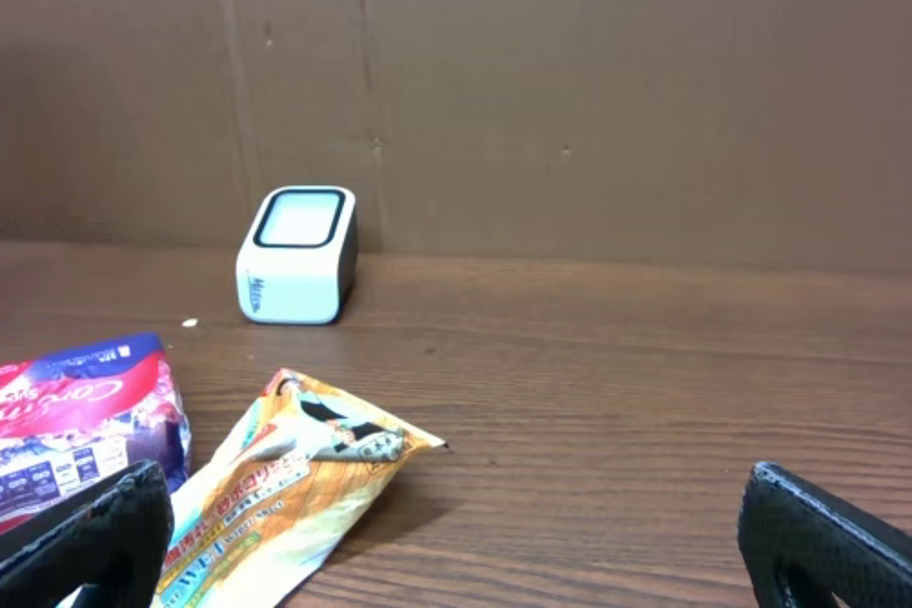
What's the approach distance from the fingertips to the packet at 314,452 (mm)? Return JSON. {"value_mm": 161}
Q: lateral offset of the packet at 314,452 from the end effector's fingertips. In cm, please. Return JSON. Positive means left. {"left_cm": 7.0}
